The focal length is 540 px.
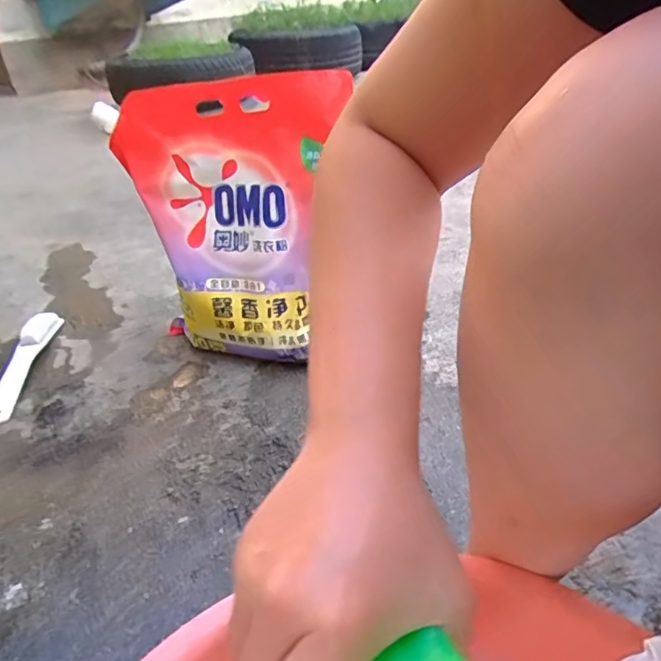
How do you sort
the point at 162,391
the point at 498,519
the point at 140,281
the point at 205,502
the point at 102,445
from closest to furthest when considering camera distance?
the point at 498,519
the point at 205,502
the point at 102,445
the point at 162,391
the point at 140,281

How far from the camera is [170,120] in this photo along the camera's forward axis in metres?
0.664

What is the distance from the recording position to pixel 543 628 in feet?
1.212

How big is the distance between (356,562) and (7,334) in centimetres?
84.3

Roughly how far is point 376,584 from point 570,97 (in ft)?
0.632

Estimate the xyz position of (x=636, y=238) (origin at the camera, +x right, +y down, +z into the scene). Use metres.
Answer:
(0.103, -0.031, 0.180)

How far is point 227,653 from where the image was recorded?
36.9 cm

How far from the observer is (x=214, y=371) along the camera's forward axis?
77.7cm

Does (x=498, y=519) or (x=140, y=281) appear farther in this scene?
(x=140, y=281)

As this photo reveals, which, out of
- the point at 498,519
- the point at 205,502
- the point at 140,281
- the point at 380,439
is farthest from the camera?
the point at 140,281

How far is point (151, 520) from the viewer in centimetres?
58.7

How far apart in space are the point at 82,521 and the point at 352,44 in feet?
7.079

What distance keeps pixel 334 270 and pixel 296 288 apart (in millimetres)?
409

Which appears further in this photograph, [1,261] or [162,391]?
[1,261]

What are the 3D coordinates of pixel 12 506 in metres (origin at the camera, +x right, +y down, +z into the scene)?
(-0.356, 0.197, 0.600)

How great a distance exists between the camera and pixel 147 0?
2.127 m

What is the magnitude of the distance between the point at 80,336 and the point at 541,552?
75.0 centimetres

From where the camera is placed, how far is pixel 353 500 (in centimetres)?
22.2

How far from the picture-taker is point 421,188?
1.024ft

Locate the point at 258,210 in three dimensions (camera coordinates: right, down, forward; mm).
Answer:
(-91, -151, 674)

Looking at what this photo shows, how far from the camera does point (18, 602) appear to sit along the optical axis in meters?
0.514

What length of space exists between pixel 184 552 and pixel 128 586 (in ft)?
0.197

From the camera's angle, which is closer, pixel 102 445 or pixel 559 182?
pixel 559 182
